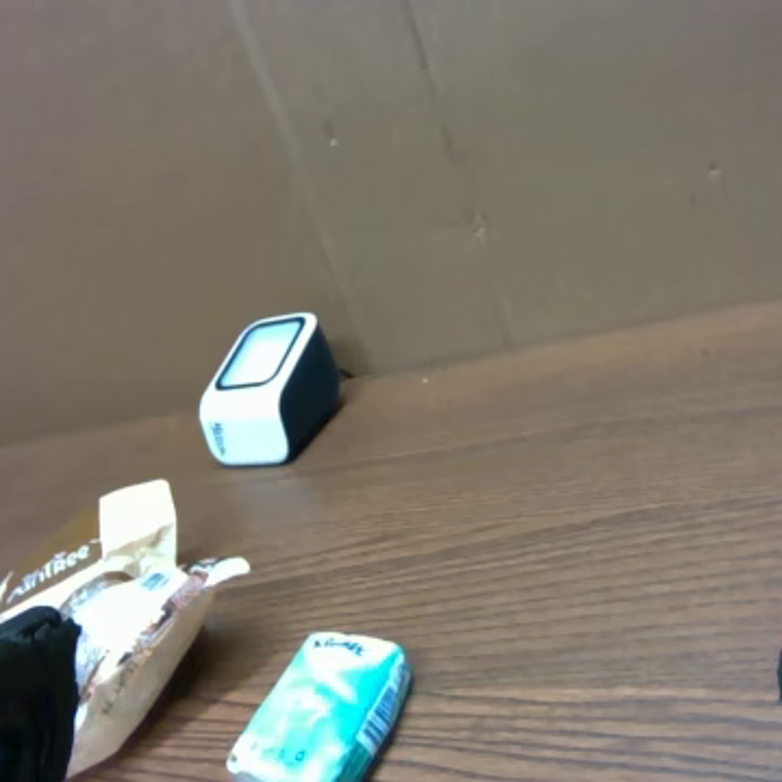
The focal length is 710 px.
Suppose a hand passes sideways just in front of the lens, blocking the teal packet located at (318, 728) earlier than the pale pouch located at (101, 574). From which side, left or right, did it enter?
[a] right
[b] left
[a] right
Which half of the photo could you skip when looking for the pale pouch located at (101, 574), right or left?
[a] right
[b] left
[a] right
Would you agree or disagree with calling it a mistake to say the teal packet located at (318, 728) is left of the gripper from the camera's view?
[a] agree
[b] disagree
[b] disagree
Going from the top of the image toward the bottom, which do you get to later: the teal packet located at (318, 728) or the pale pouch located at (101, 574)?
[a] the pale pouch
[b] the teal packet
[b] the teal packet
